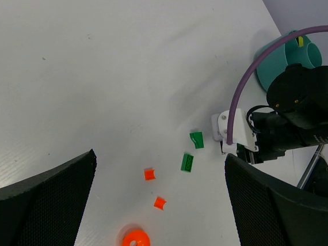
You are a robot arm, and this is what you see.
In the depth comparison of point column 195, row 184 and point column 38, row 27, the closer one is point column 38, row 27.
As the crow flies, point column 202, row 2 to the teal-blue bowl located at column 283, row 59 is 22.6 centimetres.
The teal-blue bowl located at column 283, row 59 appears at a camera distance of 48.6 centimetres.
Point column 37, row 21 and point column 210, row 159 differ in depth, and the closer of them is point column 37, row 21.
